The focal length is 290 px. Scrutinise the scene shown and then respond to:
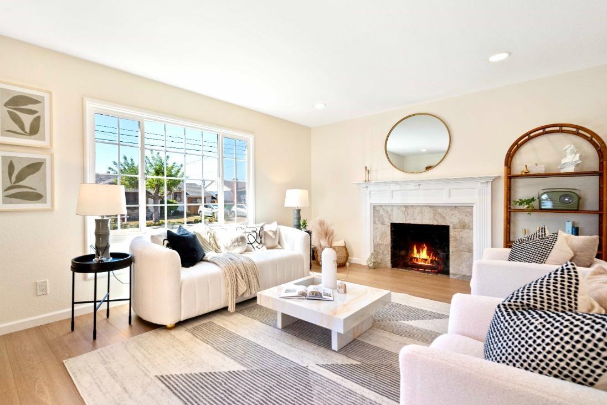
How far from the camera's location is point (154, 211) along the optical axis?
3.19 metres

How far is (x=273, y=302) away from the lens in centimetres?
231

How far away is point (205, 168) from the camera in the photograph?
379 centimetres

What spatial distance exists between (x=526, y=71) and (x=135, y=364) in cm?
462

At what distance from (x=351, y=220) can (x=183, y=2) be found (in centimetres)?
398

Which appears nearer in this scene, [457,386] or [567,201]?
[457,386]

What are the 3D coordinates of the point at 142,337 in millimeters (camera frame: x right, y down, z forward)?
(-1297, 1076, 2181)

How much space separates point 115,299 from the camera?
2.69 m

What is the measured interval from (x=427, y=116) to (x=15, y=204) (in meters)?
4.87

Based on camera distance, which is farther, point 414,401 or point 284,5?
point 284,5

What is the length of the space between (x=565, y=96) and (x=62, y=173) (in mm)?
5284

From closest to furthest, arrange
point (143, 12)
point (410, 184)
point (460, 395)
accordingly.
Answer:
point (460, 395) < point (143, 12) < point (410, 184)

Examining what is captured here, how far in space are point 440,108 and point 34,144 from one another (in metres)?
4.76

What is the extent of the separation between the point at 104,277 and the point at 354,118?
4278 mm

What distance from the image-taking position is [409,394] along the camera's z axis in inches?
38.5

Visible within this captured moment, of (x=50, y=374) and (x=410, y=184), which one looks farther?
(x=410, y=184)

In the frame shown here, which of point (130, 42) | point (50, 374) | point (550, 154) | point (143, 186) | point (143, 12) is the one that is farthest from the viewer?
point (550, 154)

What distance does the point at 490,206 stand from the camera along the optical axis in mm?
4069

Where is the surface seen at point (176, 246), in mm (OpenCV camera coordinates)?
(-1258, 433, 2723)

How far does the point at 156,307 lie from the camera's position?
2331 mm

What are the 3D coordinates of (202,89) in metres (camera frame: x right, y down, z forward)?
(-1.27, -1.39, 3.49)

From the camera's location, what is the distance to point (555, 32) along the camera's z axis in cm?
276

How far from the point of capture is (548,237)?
2.65m
